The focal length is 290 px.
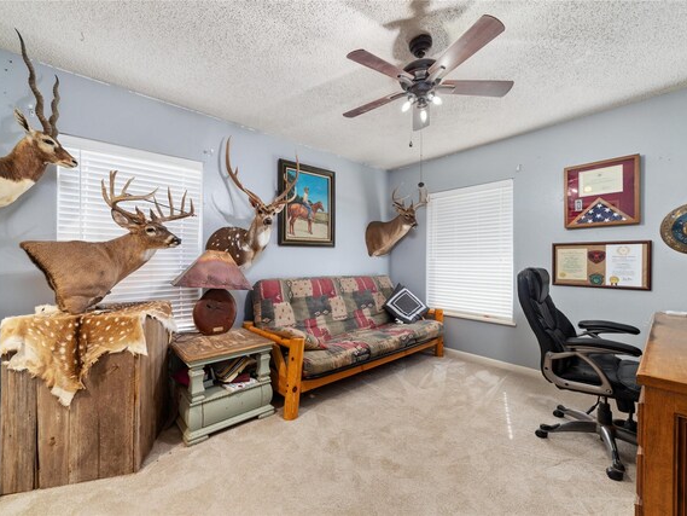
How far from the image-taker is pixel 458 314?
3.66m

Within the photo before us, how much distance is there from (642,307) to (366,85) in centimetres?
297

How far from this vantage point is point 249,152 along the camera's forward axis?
2.96 metres

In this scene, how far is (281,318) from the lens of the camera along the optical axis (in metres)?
2.83

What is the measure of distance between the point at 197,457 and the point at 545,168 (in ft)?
12.8

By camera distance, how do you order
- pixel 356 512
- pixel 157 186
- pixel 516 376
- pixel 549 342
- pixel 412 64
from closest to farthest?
pixel 356 512 < pixel 412 64 < pixel 549 342 < pixel 157 186 < pixel 516 376

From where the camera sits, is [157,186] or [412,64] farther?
[157,186]

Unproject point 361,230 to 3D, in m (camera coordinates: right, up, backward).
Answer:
(0.25, 0.39, -4.08)

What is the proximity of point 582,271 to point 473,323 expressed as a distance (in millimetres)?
1224

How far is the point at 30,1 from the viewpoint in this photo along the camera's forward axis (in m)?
1.50

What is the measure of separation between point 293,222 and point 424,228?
1861 millimetres

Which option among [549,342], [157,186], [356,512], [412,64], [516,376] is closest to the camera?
[356,512]

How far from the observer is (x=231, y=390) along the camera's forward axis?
2.07 metres

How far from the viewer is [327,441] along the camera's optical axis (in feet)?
6.37

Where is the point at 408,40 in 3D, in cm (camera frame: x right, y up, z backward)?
(40, 133, -177)

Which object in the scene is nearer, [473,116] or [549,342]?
[549,342]

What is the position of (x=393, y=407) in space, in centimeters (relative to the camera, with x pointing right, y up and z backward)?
(41, -124, -239)

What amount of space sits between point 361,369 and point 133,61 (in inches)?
116

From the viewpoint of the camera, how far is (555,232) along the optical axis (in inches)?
116

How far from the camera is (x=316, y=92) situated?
235cm

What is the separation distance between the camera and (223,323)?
238 cm

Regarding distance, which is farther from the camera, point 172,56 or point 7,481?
point 172,56

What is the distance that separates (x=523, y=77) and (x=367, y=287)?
2.56m
